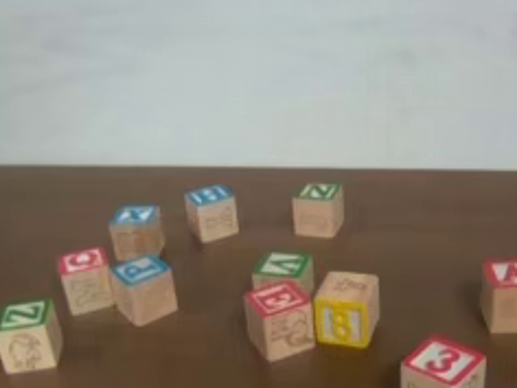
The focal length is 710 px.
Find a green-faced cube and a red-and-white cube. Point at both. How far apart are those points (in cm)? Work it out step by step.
Green-faced cube: at (25, 327), depth ≈ 40.5 cm
Red-and-white cube: at (443, 369), depth ≈ 33.6 cm
Offset across the image ≈ 22.2 cm
Depth offset = 40.5 − 33.6 = 6.9 cm
Distance = √(offset across the image² + depth offset²) = √(22.2² + 6.9²) = 23.2 cm
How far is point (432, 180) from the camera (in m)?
0.597
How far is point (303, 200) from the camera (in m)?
0.523
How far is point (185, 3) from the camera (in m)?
0.601
